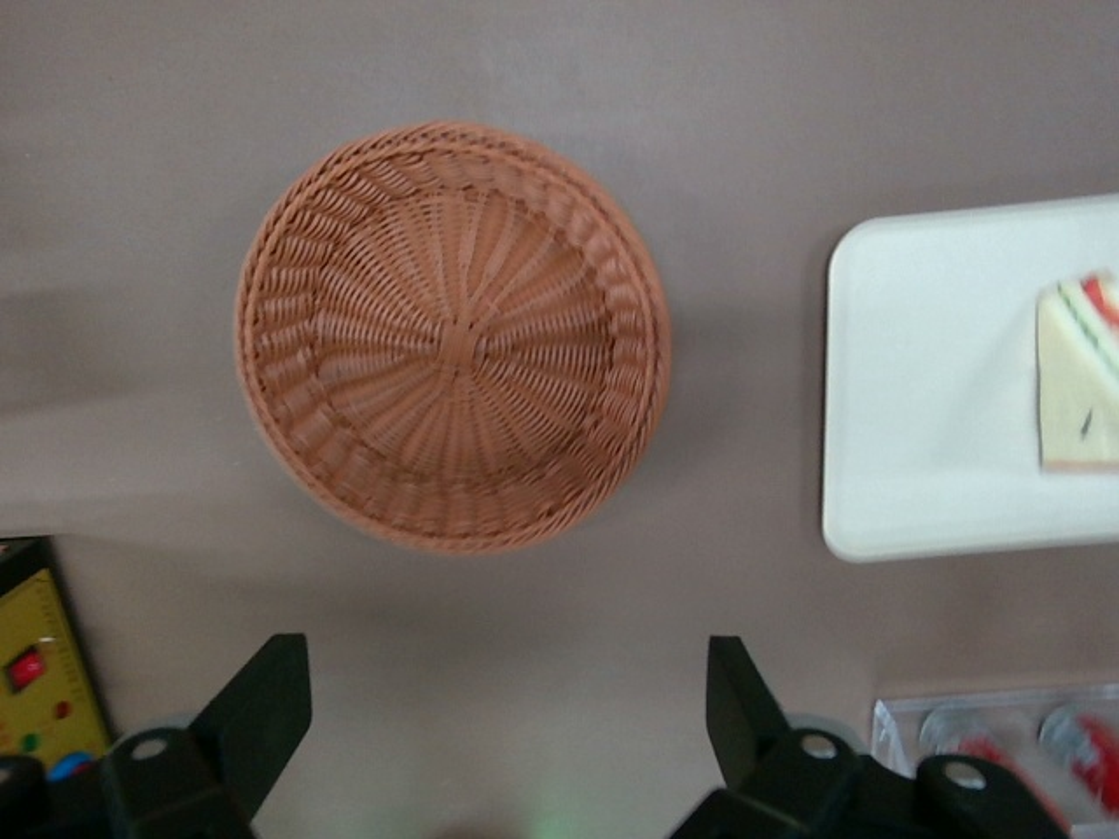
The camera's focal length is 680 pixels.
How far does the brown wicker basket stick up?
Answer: 2.3 inches
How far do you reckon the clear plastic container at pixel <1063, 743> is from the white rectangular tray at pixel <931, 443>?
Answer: 12.7 inches
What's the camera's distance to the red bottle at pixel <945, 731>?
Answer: 23.5 inches
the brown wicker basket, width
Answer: 11.3 inches
